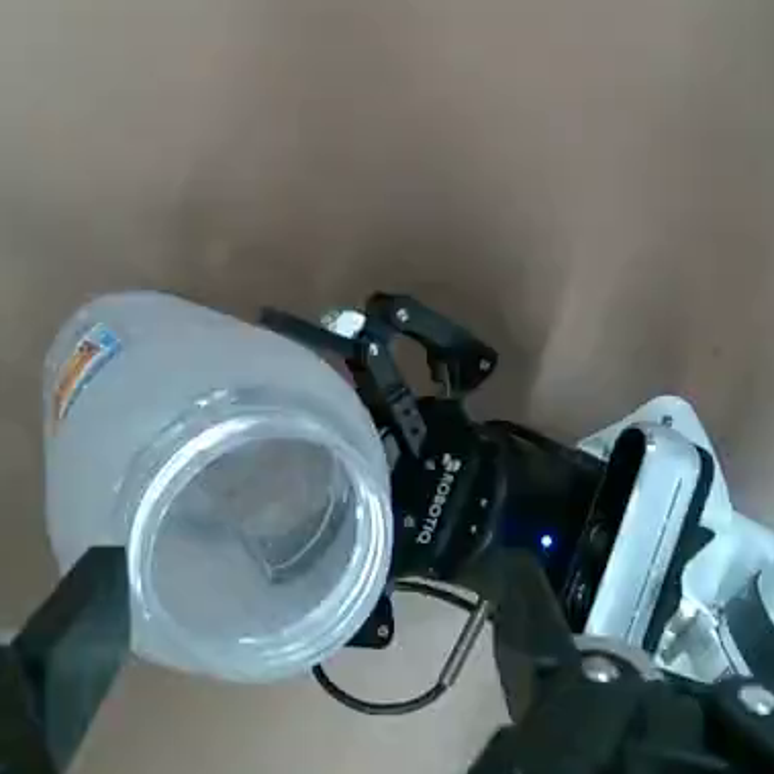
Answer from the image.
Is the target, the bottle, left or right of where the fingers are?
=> left
